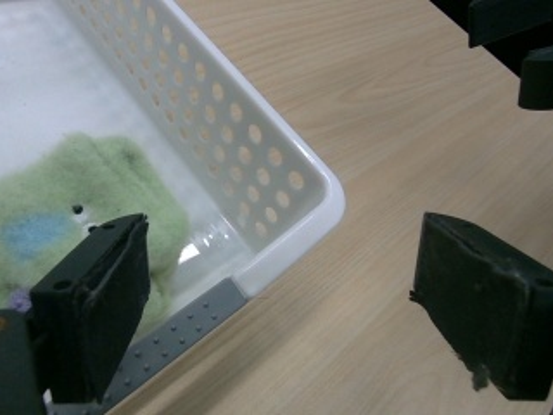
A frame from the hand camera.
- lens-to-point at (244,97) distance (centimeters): 17
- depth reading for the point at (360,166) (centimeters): 29
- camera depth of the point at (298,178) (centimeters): 17
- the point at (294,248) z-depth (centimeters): 14
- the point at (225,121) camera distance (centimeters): 19
